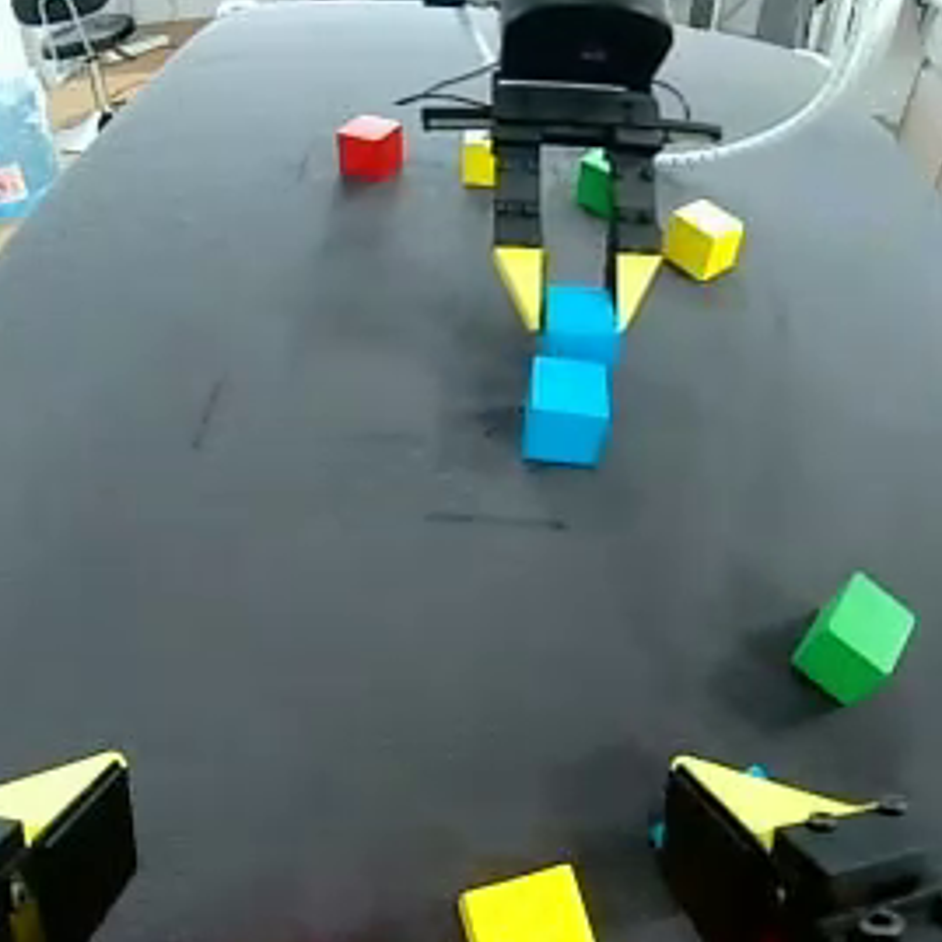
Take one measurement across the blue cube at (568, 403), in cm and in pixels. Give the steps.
True size ≈ 4.0 cm
Endpoints: (561, 464), (574, 364)
Size in pixels = √((574 − 561)² + (464 − 364)²) = 101 px
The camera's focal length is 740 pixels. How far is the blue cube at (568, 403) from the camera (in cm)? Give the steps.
Depth = focal length × true size ÷ size in pixels = 740 × 4.0 ÷ 101 = 29.3 cm
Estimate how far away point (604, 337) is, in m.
0.295
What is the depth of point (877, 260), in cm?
39.2
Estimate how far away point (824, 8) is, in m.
1.893
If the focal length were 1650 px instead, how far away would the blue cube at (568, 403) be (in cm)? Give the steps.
Depth = focal length × true size ÷ size in pixels = 1650 × 4.0 ÷ 101 = 65.3 cm
